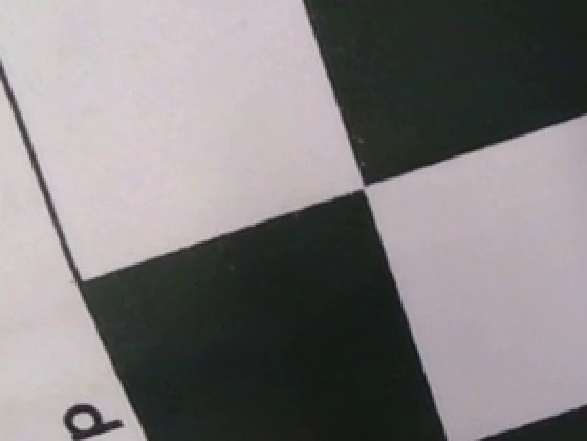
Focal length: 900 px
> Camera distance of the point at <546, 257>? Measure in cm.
11.2 cm
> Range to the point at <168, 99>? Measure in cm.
11.1 cm
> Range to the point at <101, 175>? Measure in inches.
4.5 in
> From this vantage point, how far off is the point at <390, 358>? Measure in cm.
11.5 cm
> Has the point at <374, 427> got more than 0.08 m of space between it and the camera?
Yes
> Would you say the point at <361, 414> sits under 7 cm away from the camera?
No
